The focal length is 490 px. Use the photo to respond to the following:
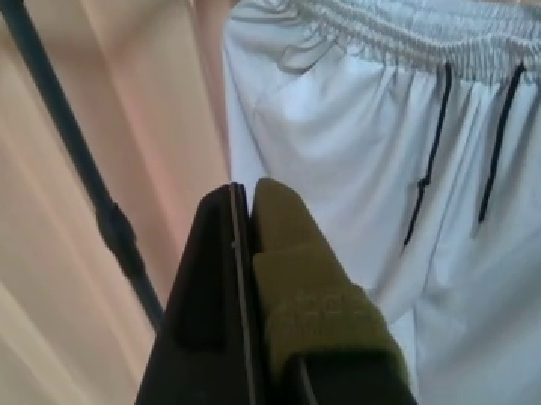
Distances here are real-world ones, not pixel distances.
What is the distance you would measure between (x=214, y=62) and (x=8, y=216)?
0.377 metres

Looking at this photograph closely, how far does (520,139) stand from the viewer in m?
0.394

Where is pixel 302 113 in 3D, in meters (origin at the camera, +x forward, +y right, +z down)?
(0.525, 0.029, -0.092)

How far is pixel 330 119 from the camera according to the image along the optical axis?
51.0 cm

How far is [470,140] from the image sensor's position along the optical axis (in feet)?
1.386

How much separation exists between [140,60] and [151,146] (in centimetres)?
13.8

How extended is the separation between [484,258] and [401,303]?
0.144 meters

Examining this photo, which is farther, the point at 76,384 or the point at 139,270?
the point at 76,384

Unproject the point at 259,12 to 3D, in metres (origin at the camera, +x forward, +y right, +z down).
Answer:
(0.515, -0.014, -0.194)

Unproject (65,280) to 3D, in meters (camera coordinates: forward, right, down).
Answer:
(0.810, -0.355, 0.134)

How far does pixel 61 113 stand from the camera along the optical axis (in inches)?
15.43

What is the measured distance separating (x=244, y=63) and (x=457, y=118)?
24.2cm

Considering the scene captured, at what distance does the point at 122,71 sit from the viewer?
63.3 cm

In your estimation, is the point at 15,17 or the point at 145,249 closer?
the point at 15,17

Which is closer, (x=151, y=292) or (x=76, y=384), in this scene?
(x=151, y=292)

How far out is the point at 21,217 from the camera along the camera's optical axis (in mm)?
702

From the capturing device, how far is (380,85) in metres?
0.458

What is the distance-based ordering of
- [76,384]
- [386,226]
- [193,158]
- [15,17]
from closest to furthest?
[15,17], [386,226], [193,158], [76,384]

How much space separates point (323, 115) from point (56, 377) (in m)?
0.786

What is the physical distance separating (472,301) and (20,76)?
581 mm

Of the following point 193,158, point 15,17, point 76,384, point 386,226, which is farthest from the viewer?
point 76,384

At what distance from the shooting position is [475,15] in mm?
403

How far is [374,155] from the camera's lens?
20.04 inches
